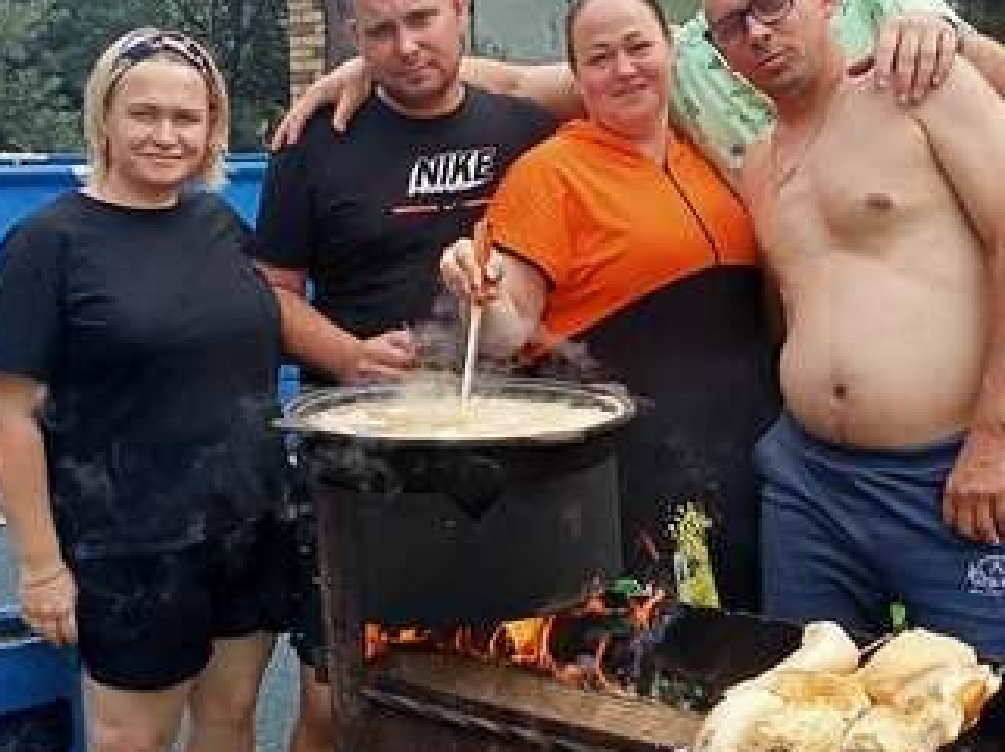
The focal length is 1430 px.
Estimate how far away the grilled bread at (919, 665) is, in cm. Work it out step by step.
Endpoints: (863, 686), (973, 650)
True size ≈ 15.5 cm
Size in pixels = √((973 - 863)² + (686 - 650)²) = 116 px
Depth = focal length · true size / size in pixels = 1430 · 15.5 / 116 = 191.1 cm
